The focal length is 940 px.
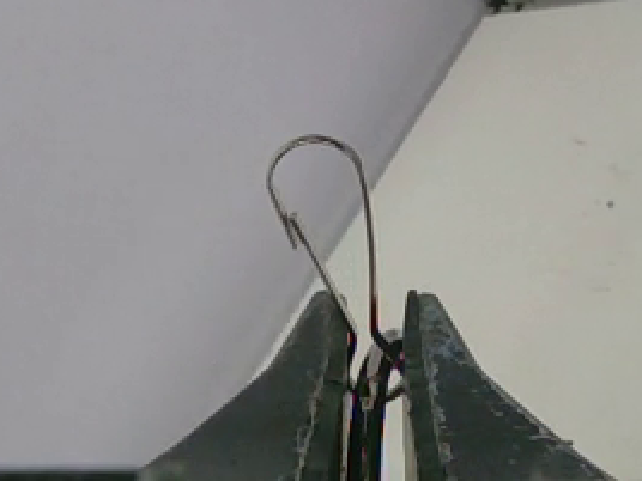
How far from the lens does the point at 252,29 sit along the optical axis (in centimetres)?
81.1

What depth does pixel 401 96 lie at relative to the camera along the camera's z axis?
91.7 centimetres

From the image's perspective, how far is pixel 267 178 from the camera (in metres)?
0.831

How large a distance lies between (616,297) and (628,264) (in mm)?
27

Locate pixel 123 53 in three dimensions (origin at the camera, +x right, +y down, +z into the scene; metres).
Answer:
(-0.154, -0.147, 0.742)

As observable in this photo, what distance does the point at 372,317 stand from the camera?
73.5 cm

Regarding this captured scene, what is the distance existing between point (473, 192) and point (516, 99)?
10.5cm

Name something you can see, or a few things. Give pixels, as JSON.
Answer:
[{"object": "keyring", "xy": [322, 197]}]

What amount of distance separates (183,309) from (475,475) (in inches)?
28.54

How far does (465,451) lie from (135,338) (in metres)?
0.705

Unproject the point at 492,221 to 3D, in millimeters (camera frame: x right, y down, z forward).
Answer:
(134, -15, 727)

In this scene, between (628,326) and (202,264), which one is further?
(202,264)

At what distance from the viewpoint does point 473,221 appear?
74.2 cm

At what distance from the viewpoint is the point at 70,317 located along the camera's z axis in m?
0.734

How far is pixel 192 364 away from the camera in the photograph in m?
0.802

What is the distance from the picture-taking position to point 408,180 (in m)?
0.837

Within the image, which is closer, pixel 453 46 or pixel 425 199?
pixel 425 199
